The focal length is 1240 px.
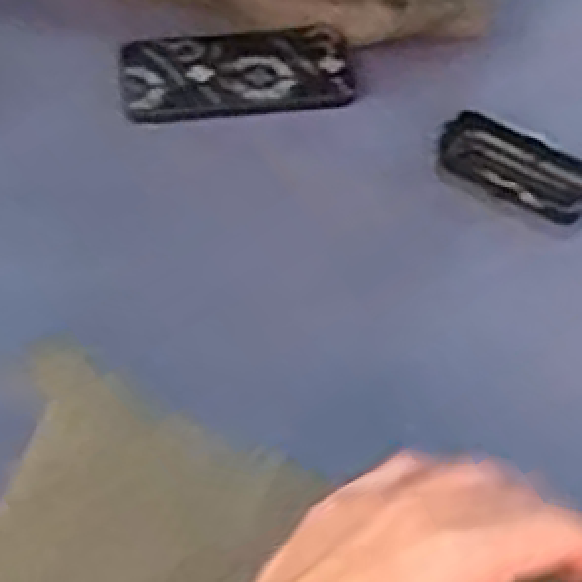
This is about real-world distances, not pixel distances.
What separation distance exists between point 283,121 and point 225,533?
0.388 meters

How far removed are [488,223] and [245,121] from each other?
17.6 cm

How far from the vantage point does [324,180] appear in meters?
0.795

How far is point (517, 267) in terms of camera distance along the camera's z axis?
76.0 centimetres

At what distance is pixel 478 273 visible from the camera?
762 millimetres

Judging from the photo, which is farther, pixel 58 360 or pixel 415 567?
pixel 58 360

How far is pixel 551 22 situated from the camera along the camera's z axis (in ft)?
2.948

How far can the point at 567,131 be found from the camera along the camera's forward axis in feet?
2.726

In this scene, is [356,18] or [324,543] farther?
[356,18]

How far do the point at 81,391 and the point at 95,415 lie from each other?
13mm

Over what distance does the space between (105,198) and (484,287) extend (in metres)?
0.240

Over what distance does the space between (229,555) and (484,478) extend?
10.4cm

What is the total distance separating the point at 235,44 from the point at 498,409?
0.325 metres

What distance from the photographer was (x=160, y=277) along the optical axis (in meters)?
0.750

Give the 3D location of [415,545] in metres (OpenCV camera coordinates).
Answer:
(0.045, 0.090, 0.452)

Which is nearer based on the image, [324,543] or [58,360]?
[324,543]

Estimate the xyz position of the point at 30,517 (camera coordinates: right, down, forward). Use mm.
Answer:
(-103, 90, 513)

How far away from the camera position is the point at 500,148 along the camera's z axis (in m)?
0.795

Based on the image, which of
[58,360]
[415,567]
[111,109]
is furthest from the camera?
[111,109]

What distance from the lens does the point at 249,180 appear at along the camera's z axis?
0.790 m

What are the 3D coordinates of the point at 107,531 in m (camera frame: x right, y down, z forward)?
(-0.072, 0.094, 0.503)

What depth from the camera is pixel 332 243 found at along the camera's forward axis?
77.3 centimetres

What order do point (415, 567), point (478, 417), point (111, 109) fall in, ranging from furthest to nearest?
point (111, 109)
point (478, 417)
point (415, 567)
